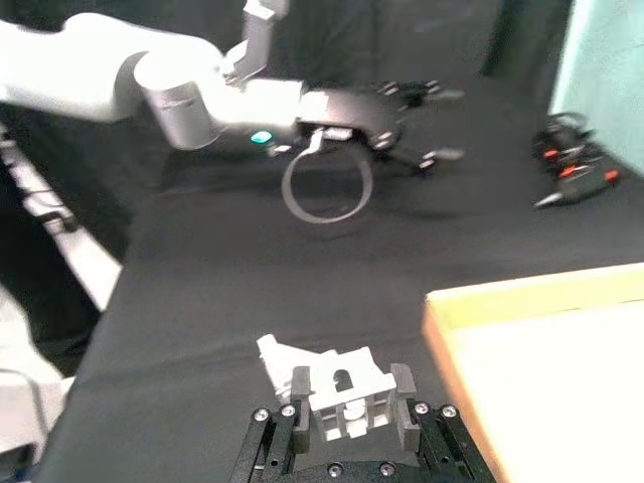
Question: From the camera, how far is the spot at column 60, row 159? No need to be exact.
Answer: 38 inches

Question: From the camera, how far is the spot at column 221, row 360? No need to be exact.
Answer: 12 inches

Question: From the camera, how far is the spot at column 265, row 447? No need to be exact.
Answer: 5 inches

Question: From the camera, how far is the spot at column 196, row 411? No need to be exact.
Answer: 11 inches

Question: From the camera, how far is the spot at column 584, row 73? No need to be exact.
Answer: 35 inches

